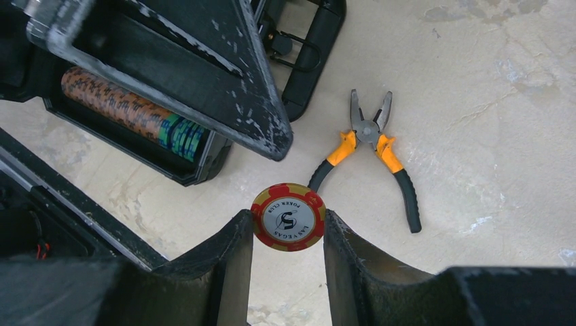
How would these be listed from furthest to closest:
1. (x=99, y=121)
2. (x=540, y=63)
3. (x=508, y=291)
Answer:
(x=99, y=121) > (x=540, y=63) > (x=508, y=291)

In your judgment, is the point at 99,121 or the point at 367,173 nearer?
the point at 367,173

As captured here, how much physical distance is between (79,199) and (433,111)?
0.440 metres

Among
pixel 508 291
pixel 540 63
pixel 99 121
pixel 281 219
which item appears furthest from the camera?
pixel 99 121

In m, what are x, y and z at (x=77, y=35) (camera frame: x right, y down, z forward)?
(-0.060, -0.036, 0.080)

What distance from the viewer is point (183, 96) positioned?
0.101 metres

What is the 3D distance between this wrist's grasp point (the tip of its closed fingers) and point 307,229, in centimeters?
1.0

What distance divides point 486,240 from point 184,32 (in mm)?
291

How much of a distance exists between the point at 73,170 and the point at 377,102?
0.393 meters

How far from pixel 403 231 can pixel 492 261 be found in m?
0.080

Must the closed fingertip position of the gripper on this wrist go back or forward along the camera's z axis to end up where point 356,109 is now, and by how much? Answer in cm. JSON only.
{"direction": "forward", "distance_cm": 12.5}

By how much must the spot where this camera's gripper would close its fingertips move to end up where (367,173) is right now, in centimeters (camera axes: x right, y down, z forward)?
(7.4, -2.0, 13.9)

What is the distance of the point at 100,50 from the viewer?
9.0 cm

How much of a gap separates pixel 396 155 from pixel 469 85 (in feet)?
0.285

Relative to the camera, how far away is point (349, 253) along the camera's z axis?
0.088 metres

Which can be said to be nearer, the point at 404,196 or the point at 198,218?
the point at 404,196

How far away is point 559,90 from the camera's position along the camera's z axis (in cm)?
24.1

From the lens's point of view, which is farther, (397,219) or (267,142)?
(397,219)

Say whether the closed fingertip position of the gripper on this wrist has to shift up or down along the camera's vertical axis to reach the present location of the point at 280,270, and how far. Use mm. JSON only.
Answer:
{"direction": "down", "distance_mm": 86}

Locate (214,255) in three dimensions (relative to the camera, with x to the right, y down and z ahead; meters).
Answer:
(-0.023, 0.025, 0.085)

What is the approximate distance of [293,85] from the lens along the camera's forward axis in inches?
10.94

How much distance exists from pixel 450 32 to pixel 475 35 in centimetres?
2.0

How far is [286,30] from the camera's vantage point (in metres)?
0.293

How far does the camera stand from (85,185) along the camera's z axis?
384 mm

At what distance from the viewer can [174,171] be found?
0.289 metres

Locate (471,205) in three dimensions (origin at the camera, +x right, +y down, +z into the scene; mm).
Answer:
(161, 35, 265)

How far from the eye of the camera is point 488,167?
0.849 feet
